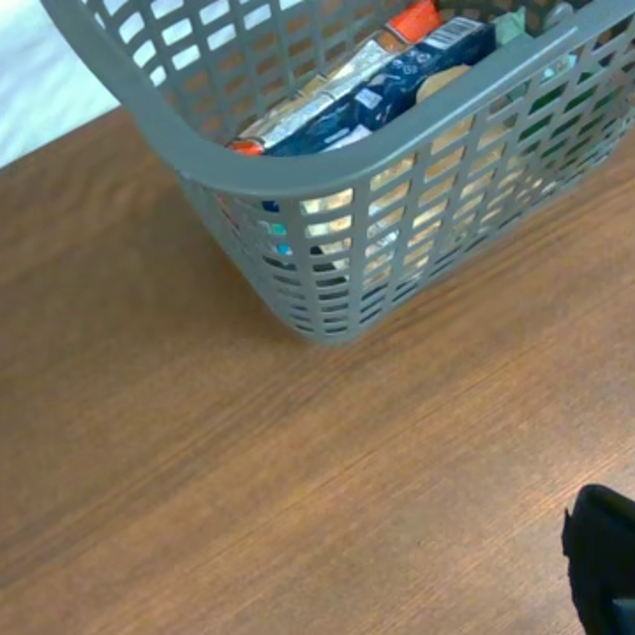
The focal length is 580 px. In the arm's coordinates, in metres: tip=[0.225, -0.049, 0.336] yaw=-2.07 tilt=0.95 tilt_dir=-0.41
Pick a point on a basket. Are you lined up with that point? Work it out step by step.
Basket: pixel (184, 46)
Spot straight below the gripper: (344, 598)
Gap right in the image ≈ -0.109 m
Gap up in the image ≈ 0.386 m
Image right, in the arm's axes = (cos(yaw), sin(yaw)) = (cos(-2.07), sin(-2.07)) = (-0.479, -0.878)
Image up, in the arm's axes = (-sin(yaw), cos(yaw)) = (0.878, -0.479)
Move = gap right · image right + gap up · image up = -0.109 · (-0.479, -0.878) + 0.386 · (0.878, -0.479) = (0.391, -0.089) m
Goal = tip + move = (0.225, -0.049) + (0.391, -0.089) = (0.616, -0.138) m
Distance to move = √(0.391² + (-0.089)²) = 0.401 m
Lined up (within 0.02 m)? 0.401 ≥ 0.02, so no
